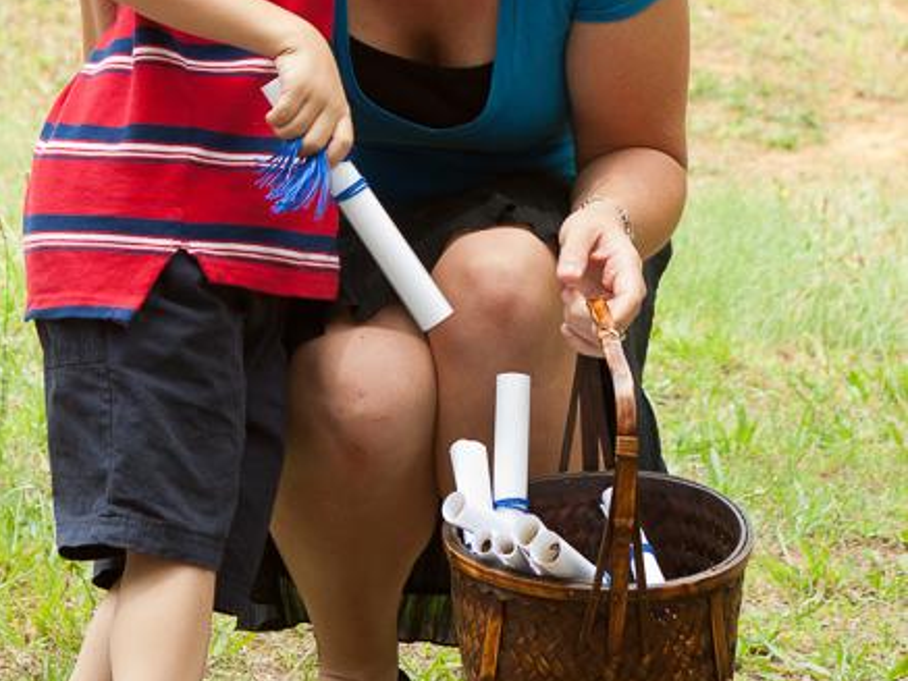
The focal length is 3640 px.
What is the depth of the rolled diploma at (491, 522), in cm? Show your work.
Edge pixels: (442, 505), (535, 536)
Physical size: about 6.7 cm
Size in pixels = sqrt((535 - 442)^2 + (536 - 505)^2) = 98 px
Distance from the camera = focal length * physical size / size in pixels = 3640 * 6.7 / 98 = 248.9 cm
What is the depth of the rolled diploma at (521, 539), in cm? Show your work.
Edge pixels: (516, 510), (516, 569)
Physical size: about 4.0 cm
Size in pixels = 569 - 510 = 59 px
Distance from the camera = focal length * physical size / size in pixels = 3640 * 4.0 / 59 = 246.8 cm
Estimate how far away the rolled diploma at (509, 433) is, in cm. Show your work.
Edge pixels: (512, 372), (510, 508)
Physical size: about 9.6 cm
Size in pixels = sqrt((512 - 510)^2 + (508 - 372)^2) = 136 px
Distance from the camera = focal length * physical size / size in pixels = 3640 * 9.6 / 136 = 256.9 cm
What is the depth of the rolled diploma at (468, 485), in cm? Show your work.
Edge pixels: (466, 439), (473, 531)
Physical size: about 6.4 cm
Size in pixels = sqrt((473 - 466)^2 + (531 - 439)^2) = 92 px
Distance from the camera = focal length * physical size / size in pixels = 3640 * 6.4 / 92 = 253.2 cm
